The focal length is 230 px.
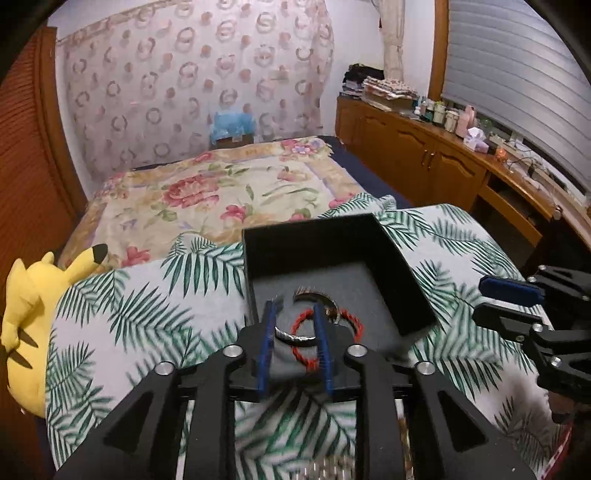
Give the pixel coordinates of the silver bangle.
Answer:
(296, 338)

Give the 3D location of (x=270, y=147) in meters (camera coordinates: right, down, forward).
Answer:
(-0.142, -0.598, 1.203)

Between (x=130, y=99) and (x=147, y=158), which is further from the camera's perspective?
(x=147, y=158)

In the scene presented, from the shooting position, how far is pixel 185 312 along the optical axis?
0.20m

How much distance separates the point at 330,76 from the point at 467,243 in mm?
2057

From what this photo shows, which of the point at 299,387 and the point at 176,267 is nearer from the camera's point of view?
the point at 299,387

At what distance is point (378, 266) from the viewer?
21.3cm

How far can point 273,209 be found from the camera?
0.79 m

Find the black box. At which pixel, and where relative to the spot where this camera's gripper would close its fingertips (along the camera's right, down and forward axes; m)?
(313,240), offset (0.018, -0.045, 0.086)

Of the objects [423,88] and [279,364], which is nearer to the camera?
[279,364]

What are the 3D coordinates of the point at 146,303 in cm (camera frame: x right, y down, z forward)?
(-15.8, 5.5, 19.9)

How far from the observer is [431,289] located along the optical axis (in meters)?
0.22

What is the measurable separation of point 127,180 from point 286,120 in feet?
4.58

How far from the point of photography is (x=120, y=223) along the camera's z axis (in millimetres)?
717

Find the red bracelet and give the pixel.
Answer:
(358, 329)

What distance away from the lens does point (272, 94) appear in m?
1.58

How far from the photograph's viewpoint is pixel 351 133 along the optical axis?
1796 millimetres

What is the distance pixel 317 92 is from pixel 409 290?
6.818 ft

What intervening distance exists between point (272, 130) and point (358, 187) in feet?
4.14

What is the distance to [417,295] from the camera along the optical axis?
0.522 ft
